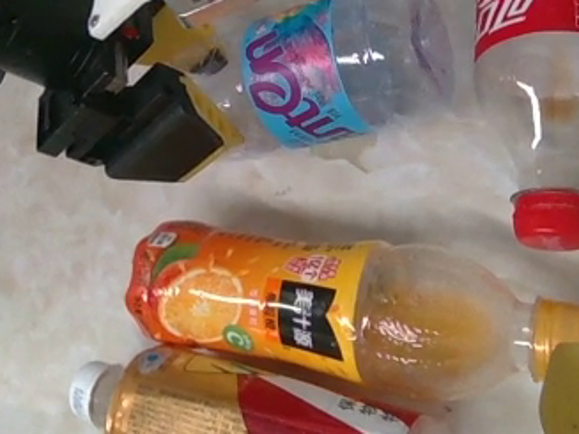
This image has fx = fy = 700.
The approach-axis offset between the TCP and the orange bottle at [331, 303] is 155 millimeters.
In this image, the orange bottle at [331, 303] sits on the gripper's right.
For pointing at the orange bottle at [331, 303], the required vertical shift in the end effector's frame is down.
